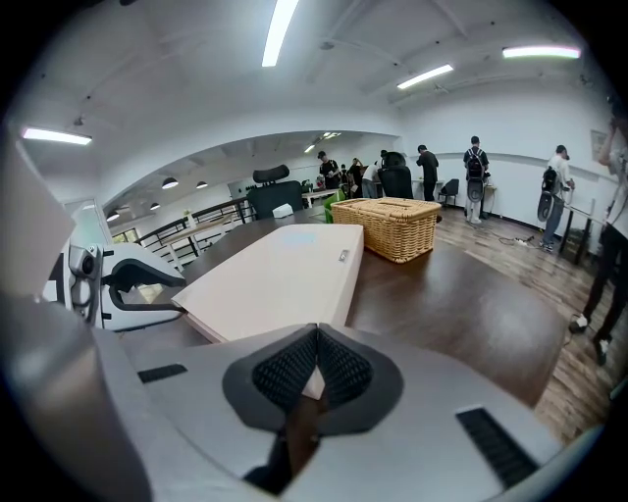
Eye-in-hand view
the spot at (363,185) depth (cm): 465.6
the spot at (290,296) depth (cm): 13.5
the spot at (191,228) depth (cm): 191.9
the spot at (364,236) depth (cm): 35.0
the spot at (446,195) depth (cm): 279.4
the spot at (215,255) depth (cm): 52.7
